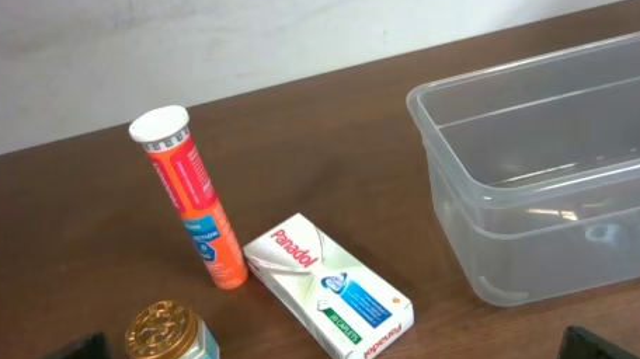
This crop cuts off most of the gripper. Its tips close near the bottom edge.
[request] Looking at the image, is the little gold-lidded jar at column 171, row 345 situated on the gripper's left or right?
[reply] left
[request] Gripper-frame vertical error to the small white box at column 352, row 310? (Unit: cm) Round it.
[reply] down: 11 centimeters
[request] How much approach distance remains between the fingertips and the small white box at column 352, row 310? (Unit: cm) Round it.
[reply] 14 centimeters
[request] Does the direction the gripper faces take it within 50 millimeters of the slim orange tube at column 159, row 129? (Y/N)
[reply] N
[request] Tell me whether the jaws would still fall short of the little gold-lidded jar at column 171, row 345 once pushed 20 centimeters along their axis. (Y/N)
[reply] N
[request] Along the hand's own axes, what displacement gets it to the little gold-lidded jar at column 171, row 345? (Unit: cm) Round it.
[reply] left: 9 centimeters, then down: 11 centimeters, then forward: 11 centimeters
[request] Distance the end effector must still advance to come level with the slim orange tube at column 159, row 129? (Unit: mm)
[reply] 174 millimeters
